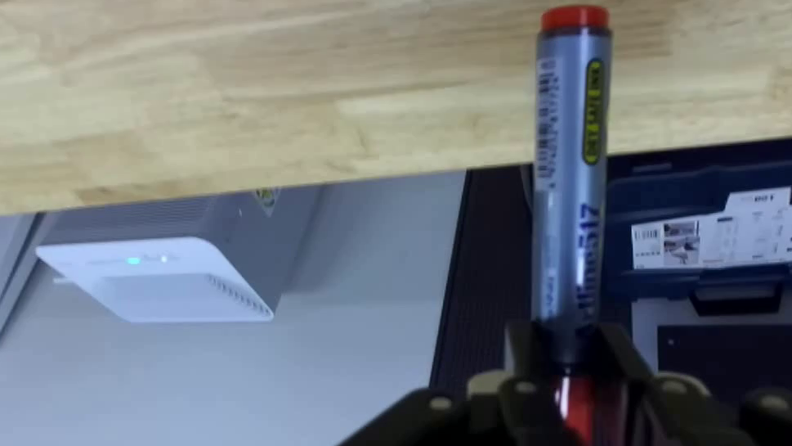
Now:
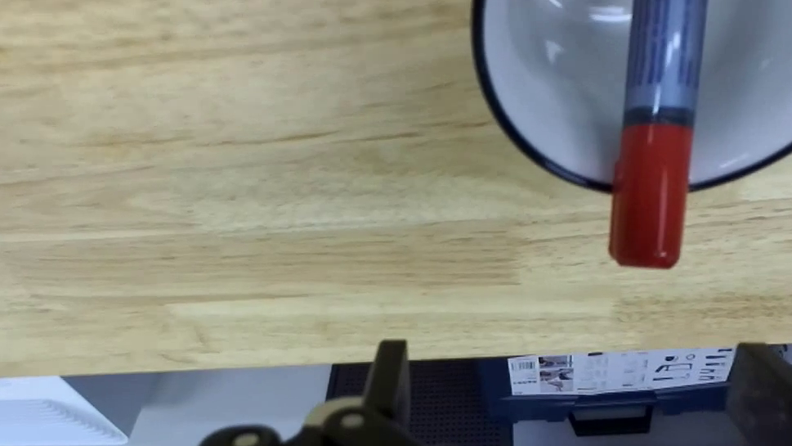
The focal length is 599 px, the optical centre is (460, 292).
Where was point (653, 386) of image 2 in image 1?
[786, 258]
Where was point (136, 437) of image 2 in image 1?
[281, 312]
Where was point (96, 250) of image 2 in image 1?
[280, 41]
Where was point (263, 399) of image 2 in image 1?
[389, 284]
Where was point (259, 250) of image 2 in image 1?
[422, 29]
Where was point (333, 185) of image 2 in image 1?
out of view
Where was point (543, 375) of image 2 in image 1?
[667, 245]
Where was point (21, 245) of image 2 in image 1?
[219, 39]
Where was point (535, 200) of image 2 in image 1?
out of view
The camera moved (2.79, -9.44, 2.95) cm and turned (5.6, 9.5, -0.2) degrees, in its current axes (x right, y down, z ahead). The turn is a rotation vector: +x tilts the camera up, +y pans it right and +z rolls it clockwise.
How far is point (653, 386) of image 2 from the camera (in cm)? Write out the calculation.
In image 1: (786, 258)
Lens distortion: small
With the camera's turn undone = (786, 258) rotated by (-5.6, -9.5, 0.2) degrees = (667, 318)
Disparity in y = 318 − 386 = -68 px
Pixels from centre = 318 − 292 = 26 px
Depth = (focal length × move down − pixels from centre × move ahead) / disparity = (599 × (-9.44) − 26 × 2.95) / (-68) = (-5654.56 − 76.7) / (-68) = -5731.26 / (-68) = 84.3 cm
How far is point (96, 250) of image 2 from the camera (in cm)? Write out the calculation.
In image 1: (280, 41)
Lens distortion: small
With the camera's turn undone = (280, 41) rotated by (-5.6, -9.5, 0.2) degrees = (175, 93)
Disparity in y = 93 − 250 = -157 px
Pixels from centre = 93 − 292 = -199 px
Depth = (focal length × move down − pixels from centre × move ahead) / disparity = (599 × (-9.44) − (-199) × 2.95) / (-157) = (-5654.56 − (-587.05)) / (-157) = -5067.51 / (-157) = 32.3 cm
